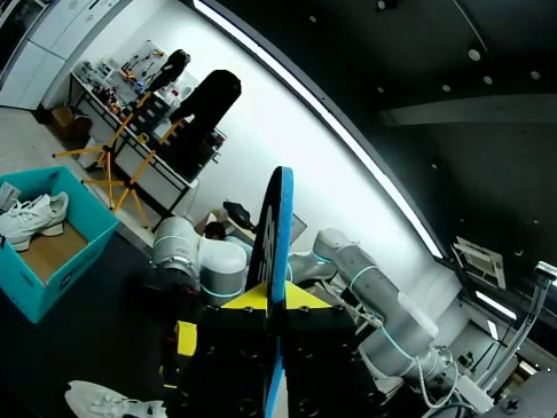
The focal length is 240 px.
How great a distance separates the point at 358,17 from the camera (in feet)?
6.25

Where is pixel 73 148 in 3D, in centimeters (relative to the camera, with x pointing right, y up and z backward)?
(-254.3, 68.9, -213.2)

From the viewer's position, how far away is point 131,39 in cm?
237.1

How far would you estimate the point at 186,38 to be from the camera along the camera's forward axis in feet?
8.53

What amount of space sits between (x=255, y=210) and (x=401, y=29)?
2.86 meters

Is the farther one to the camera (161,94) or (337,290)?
(337,290)

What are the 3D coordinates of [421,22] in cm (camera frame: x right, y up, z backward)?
(128.4, 162.5, -137.9)

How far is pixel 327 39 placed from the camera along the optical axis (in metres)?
2.61

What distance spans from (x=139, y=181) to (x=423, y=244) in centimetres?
512.4

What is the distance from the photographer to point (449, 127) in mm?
2337

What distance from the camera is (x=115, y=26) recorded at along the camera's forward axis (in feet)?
6.41

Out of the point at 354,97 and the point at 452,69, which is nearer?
the point at 452,69

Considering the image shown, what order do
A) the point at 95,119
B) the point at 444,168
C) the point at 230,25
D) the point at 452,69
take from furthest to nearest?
the point at 444,168, the point at 95,119, the point at 230,25, the point at 452,69

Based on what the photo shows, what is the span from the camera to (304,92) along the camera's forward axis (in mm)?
2818

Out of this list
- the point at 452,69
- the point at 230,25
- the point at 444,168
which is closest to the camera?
the point at 452,69

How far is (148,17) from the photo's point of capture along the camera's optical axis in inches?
92.38

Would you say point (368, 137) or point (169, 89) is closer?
point (169, 89)

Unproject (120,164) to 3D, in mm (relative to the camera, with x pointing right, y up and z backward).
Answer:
(-2208, 584, -2830)

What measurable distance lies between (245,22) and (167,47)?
115.6 cm

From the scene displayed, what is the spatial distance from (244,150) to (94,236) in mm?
2645

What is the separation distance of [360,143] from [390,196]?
1300 millimetres

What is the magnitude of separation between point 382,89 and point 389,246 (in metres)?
2.66

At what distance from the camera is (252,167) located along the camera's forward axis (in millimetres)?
3180
